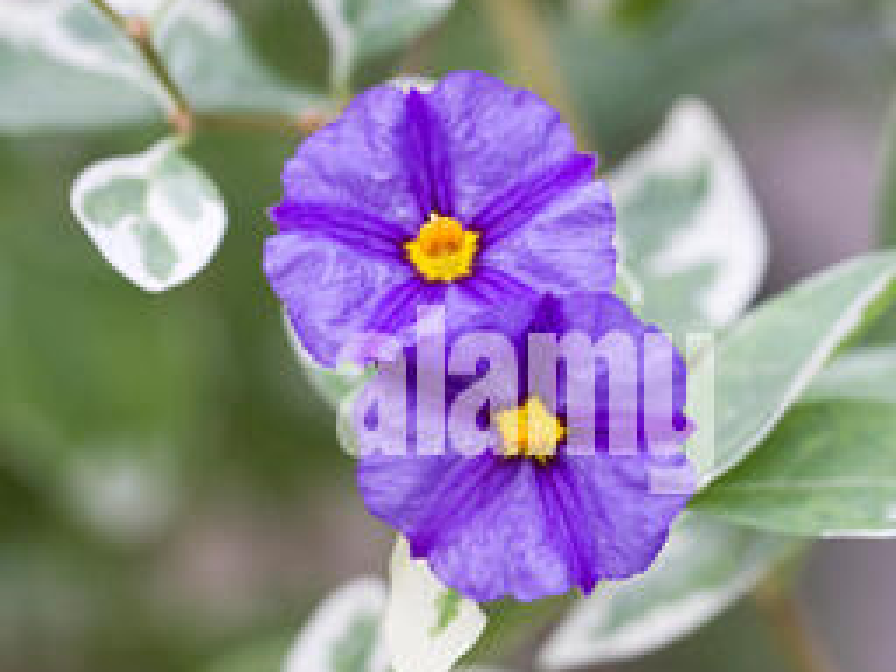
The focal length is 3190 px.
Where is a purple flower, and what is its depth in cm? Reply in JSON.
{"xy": [435, 215], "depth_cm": 23.0}
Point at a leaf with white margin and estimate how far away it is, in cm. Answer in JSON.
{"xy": [866, 474], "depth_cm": 23.7}
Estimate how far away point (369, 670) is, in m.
0.273
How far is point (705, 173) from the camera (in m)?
0.283
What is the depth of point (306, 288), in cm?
22.4
